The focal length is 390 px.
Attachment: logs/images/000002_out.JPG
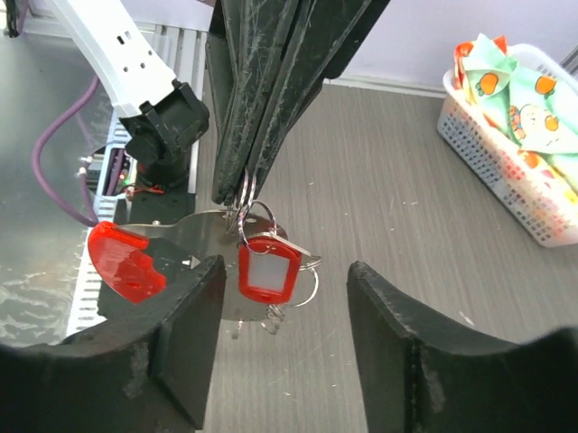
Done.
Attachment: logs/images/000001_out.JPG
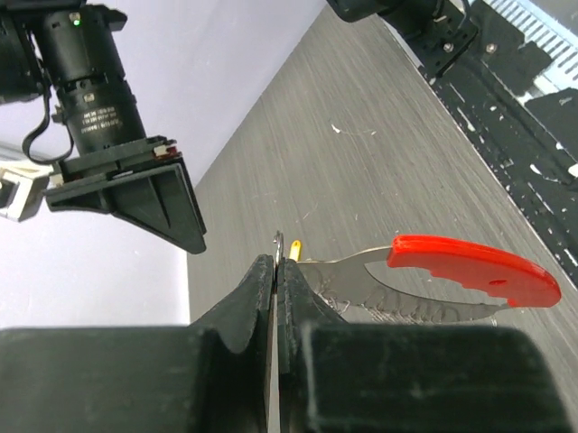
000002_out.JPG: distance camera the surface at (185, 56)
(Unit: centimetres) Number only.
66.6
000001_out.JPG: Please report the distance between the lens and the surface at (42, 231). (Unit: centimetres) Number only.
85.0
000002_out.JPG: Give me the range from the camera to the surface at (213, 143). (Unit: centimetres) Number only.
59.4
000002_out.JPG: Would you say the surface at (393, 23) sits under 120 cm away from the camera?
Yes
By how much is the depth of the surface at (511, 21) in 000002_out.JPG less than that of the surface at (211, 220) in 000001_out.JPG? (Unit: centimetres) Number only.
23.6
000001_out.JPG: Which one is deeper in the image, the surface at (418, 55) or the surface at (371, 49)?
surface at (371, 49)
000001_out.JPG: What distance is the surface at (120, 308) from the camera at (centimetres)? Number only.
85.4
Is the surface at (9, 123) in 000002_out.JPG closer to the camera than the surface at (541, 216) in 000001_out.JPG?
No
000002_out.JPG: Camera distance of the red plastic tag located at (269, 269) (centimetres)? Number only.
15.1
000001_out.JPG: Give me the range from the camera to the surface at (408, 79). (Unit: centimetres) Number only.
53.5
